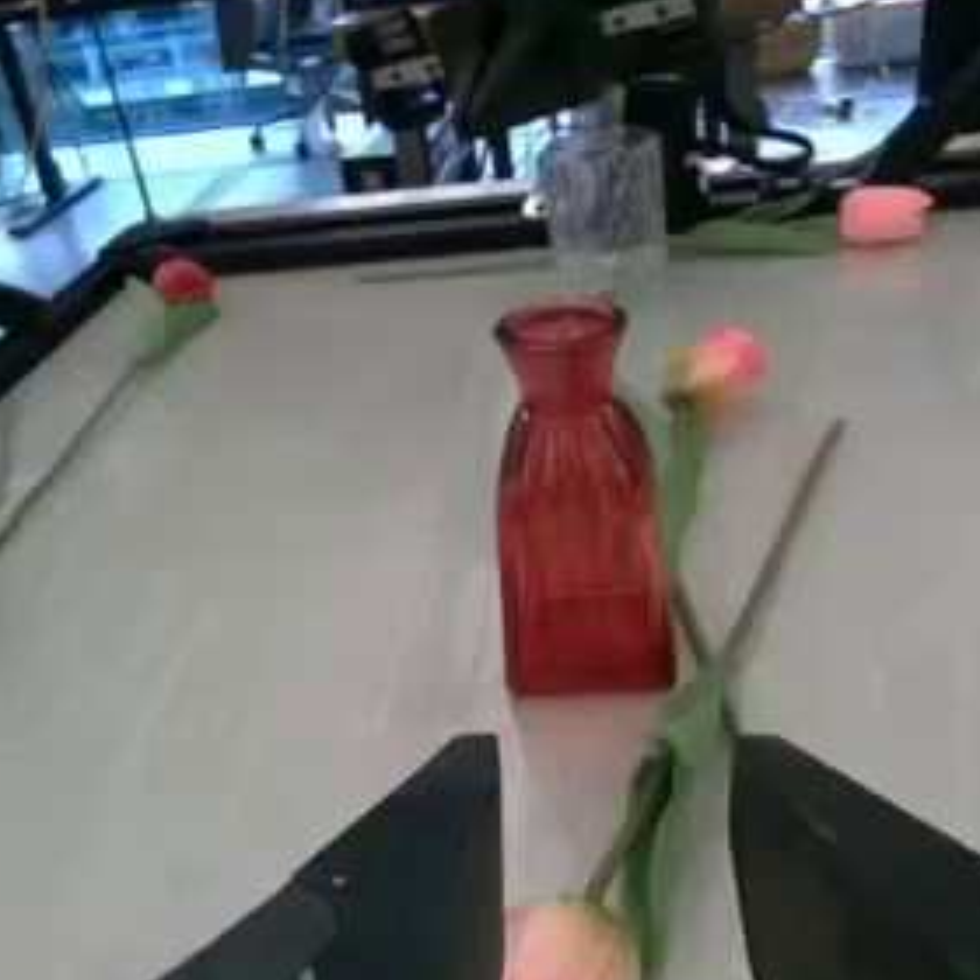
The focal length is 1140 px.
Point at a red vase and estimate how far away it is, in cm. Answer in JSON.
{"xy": [582, 551], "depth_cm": 32.8}
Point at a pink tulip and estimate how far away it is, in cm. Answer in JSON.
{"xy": [575, 957], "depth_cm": 23.4}
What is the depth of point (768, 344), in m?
0.555
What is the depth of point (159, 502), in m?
0.497
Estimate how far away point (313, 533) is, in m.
0.459
